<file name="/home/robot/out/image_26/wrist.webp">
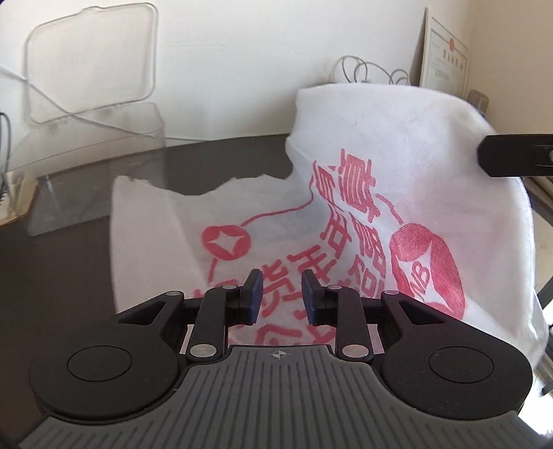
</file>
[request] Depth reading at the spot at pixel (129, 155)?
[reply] 39.9 centimeters.
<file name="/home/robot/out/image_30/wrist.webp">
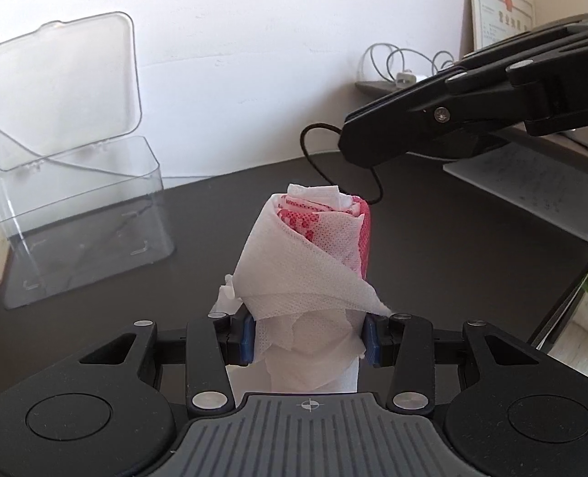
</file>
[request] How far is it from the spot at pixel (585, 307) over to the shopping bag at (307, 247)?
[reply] 146.6 centimeters.
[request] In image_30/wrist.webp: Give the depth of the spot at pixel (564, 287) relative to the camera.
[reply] 29.7 centimeters.
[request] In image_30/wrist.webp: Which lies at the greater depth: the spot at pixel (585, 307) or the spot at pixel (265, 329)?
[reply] The spot at pixel (585, 307).
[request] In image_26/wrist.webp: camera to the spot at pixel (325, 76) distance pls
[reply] 55.6 centimeters.
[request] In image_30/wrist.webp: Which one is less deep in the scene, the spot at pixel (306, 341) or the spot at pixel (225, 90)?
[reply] The spot at pixel (306, 341).
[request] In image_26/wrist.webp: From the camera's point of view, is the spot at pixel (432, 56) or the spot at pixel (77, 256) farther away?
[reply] The spot at pixel (432, 56).
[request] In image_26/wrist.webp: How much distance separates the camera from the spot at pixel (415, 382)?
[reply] 4.6 centimeters.
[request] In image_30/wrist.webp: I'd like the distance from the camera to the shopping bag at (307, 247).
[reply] 10.9 centimeters.
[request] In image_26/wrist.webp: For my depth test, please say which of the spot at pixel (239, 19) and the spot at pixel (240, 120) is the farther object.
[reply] The spot at pixel (240, 120).
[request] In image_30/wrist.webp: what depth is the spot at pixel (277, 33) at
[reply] 49.4 centimeters.
